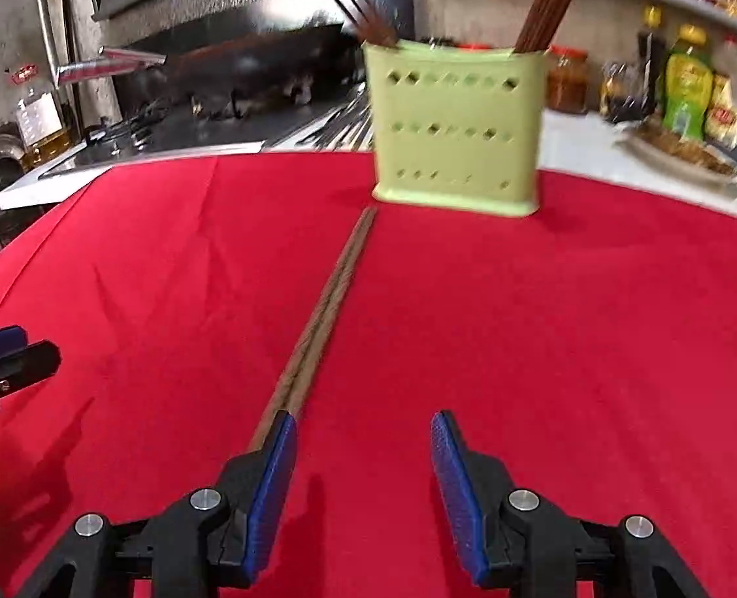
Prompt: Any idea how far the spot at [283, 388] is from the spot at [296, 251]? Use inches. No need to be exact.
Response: It comes to 5 inches.

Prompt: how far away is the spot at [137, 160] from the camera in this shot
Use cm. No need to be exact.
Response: Depth: 57 centimetres.

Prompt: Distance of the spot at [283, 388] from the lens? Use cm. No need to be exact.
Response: That's 19 centimetres.

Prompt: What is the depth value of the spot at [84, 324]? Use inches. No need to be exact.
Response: Its depth is about 10 inches.

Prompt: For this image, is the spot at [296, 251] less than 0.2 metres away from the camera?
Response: no

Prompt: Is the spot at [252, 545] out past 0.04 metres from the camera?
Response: yes

